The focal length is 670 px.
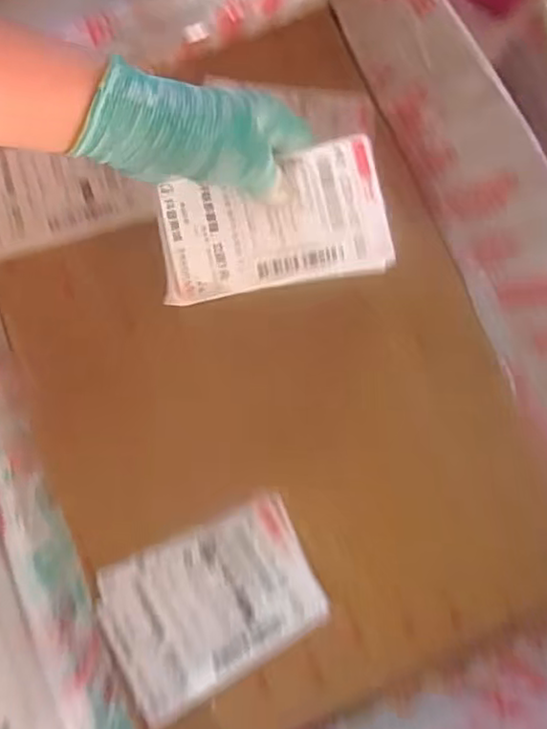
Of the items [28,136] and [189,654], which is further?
[189,654]

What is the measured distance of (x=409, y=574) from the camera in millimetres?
531

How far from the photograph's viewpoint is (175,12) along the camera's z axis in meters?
0.40

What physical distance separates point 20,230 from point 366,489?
1.019ft

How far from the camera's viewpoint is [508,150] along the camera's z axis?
1.430 ft

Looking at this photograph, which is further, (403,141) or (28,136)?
(403,141)

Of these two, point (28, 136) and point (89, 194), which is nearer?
point (28, 136)

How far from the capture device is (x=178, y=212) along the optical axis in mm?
395

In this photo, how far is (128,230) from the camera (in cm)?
47.4

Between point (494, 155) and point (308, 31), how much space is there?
0.589 ft

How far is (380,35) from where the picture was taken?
47.2cm

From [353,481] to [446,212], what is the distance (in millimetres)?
206

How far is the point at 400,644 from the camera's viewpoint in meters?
0.52

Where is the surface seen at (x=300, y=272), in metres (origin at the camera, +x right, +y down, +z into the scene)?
(0.016, -0.060, 0.417)

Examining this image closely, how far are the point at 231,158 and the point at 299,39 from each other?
0.791ft

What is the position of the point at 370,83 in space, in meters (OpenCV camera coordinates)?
(0.077, -0.218, 0.501)

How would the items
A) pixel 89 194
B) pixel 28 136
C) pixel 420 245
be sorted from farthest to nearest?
1. pixel 420 245
2. pixel 89 194
3. pixel 28 136

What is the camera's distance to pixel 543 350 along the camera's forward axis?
0.49 meters

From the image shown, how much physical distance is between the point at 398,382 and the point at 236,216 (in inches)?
7.86

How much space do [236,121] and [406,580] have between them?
33.9cm

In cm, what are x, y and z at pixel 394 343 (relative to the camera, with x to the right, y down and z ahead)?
(8.7, -2.4, 54.2)

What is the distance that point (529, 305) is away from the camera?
0.49m

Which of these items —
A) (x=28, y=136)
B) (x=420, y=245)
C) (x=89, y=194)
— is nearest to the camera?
(x=28, y=136)
